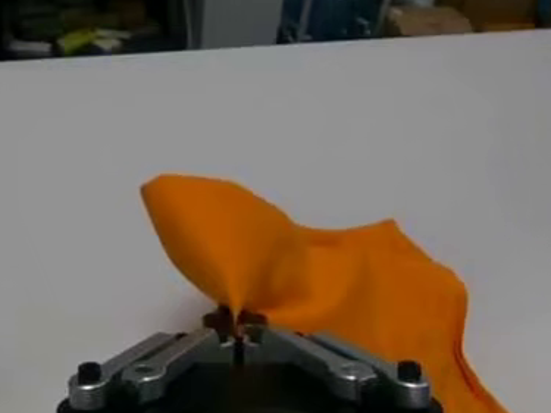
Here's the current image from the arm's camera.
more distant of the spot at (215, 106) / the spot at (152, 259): the spot at (215, 106)
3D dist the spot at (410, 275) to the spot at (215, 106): 267 millimetres
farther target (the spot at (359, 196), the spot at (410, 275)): the spot at (359, 196)
